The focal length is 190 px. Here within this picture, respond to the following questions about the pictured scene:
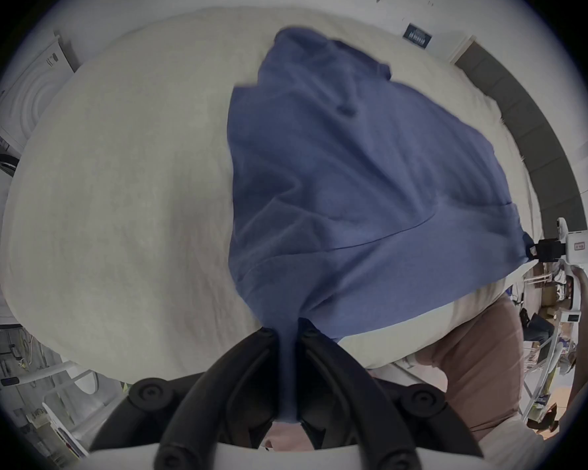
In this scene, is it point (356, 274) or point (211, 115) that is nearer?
point (356, 274)

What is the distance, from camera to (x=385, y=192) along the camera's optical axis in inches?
6.27

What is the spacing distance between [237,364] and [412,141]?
26.0 cm

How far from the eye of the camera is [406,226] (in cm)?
15.7

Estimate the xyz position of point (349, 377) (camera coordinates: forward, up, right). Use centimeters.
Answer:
(5.3, -5.1, 2.0)

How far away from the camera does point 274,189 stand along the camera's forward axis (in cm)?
14.2

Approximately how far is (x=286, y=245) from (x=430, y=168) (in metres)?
0.19

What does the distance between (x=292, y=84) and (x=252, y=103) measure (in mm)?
50

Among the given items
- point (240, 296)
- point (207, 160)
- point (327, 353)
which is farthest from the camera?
point (207, 160)

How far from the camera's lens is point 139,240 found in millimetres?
125

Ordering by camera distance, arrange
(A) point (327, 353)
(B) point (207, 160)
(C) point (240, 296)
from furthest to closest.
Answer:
(B) point (207, 160) → (C) point (240, 296) → (A) point (327, 353)

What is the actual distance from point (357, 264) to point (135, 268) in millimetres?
186

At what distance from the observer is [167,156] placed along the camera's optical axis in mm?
144

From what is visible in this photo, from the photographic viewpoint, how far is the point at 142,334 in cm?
11.0

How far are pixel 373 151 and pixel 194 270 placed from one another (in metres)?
0.19

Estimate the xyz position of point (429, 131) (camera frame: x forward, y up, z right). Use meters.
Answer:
(0.184, 0.141, 0.183)

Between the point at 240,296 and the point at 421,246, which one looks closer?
the point at 240,296

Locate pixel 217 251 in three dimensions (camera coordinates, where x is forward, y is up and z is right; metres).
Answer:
(0.136, -0.012, -0.058)

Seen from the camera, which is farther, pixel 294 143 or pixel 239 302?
pixel 294 143

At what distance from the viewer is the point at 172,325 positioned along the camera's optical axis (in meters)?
0.12

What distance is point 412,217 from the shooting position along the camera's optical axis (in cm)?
16.0

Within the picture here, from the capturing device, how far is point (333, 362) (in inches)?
2.44

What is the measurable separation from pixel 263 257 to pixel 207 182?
0.269 ft
